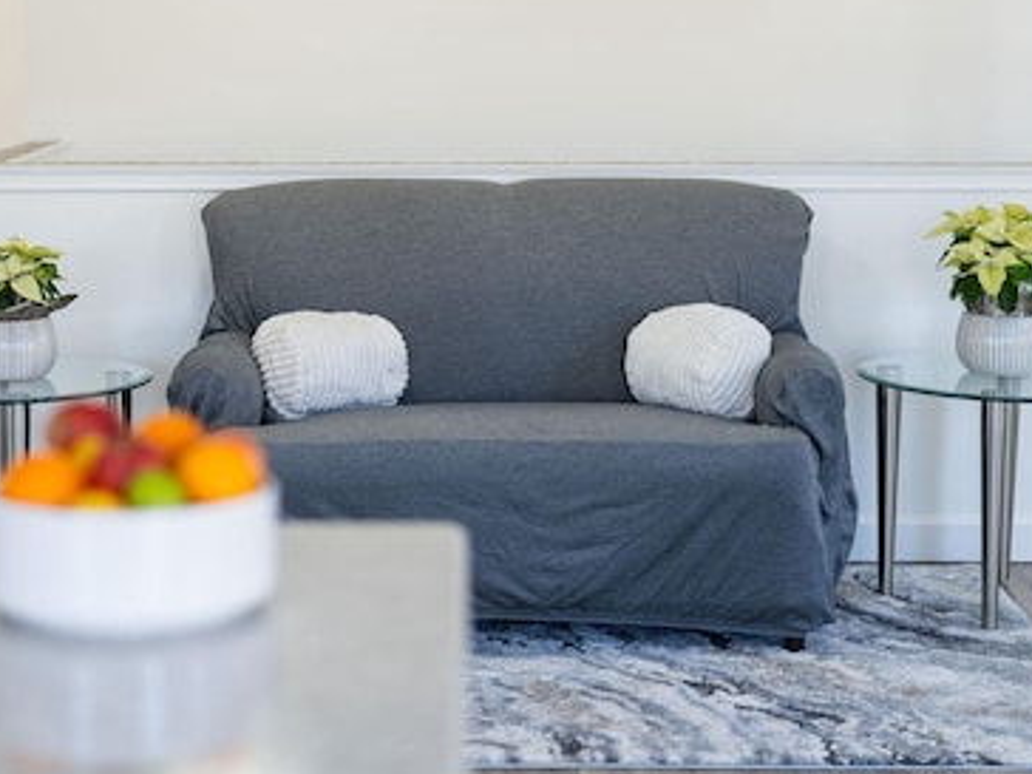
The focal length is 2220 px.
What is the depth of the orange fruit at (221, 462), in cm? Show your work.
Opposite edges: (176, 469), (268, 469)
Actual span ≈ 7.5 cm
Apparent span = 268 - 176 = 92 px
Depth = focal length · actual span / apparent span = 2220 · 7.5 / 92 = 181.0 cm
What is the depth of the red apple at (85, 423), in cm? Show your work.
Opposite edges: (46, 435), (124, 423)
Actual span ≈ 6.8 cm
Apparent span = √((124 - 46)² + (435 - 423)²) = 79 px
Depth = focal length · actual span / apparent span = 2220 · 6.8 / 79 = 191.1 cm
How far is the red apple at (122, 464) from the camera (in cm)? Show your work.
Opposite edges: (91, 487), (154, 449)
Actual span ≈ 6.0 cm
Apparent span = √((154 - 91)² + (487 - 449)²) = 74 px
Depth = focal length · actual span / apparent span = 2220 · 6.0 / 74 = 180.0 cm
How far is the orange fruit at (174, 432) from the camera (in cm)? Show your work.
Opposite edges: (151, 451), (190, 413)
Actual span ≈ 4.6 cm
Apparent span = √((190 - 151)² + (451 - 413)²) = 54 px
Depth = focal length · actual span / apparent span = 2220 · 4.6 / 54 = 189.1 cm
